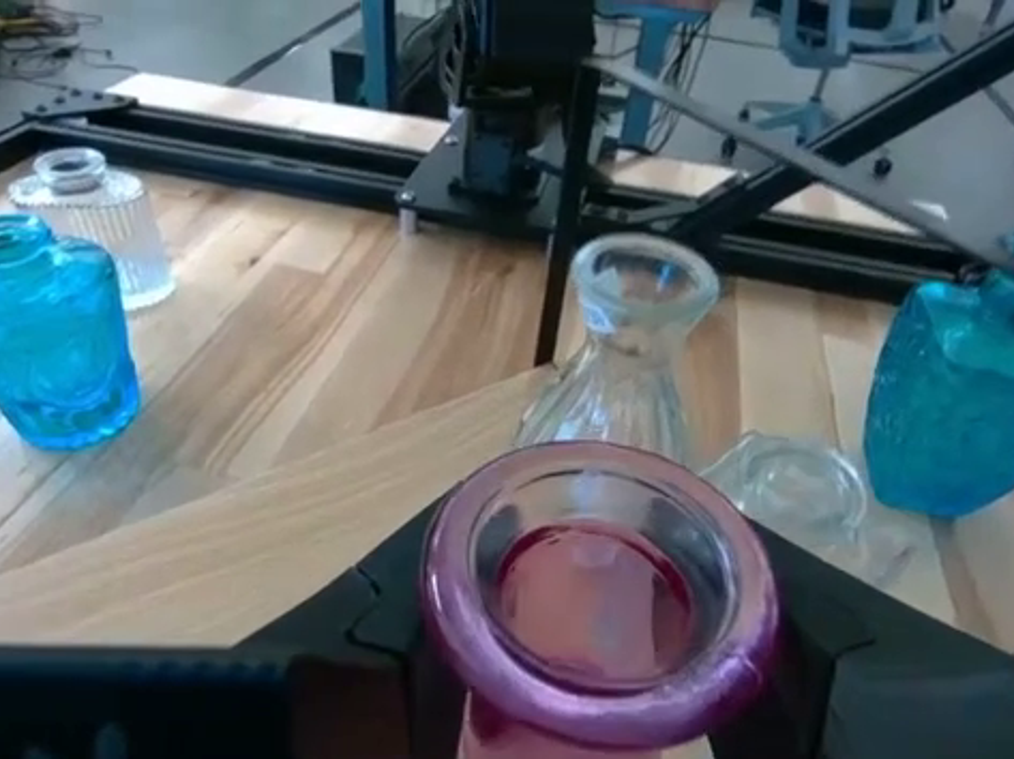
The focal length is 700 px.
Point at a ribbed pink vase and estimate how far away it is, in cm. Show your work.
Pixel: (597, 590)
Endpoints: (425, 606), (774, 606)
Size in the image = 774 - 425 = 349 px
Actual size ~ 3.4 cm
Depth = focal length * actual size / size in the image = 700 * 3.4 / 349 = 6.8 cm
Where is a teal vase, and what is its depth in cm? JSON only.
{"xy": [993, 393], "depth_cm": 27.8}
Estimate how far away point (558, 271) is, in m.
0.298
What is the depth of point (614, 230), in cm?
48.5
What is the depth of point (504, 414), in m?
0.296
